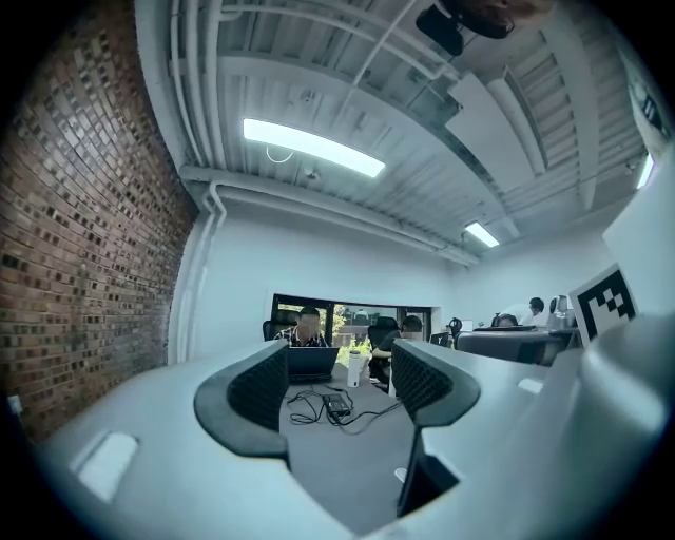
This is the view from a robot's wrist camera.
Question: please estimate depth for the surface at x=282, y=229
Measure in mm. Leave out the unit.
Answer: 2205

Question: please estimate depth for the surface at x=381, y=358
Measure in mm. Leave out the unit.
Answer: 1467

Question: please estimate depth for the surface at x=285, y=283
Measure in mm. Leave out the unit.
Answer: 2074

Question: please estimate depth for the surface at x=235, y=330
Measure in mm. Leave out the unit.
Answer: 1659

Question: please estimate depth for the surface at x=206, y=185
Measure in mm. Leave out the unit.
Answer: 1382

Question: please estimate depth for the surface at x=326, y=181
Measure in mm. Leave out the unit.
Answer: 2048

